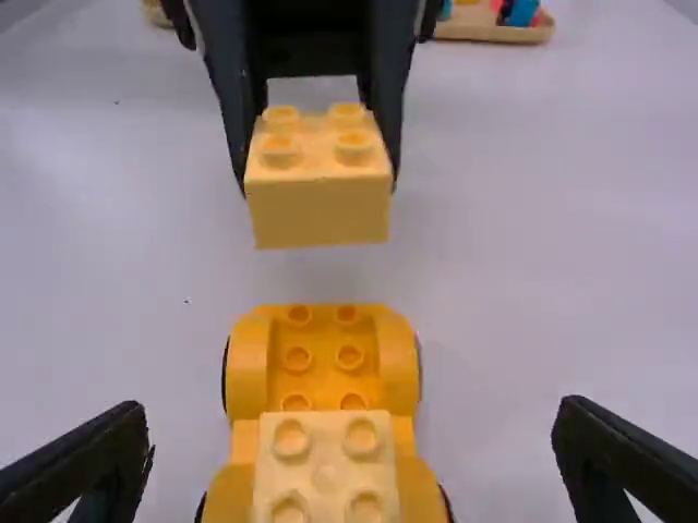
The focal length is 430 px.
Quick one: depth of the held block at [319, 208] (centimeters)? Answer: 9.8 centimeters
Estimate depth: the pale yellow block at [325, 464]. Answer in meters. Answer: 0.099 meters
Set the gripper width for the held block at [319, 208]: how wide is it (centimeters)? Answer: 3.3 centimeters
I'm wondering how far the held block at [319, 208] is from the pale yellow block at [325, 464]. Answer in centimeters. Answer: 5.9 centimeters
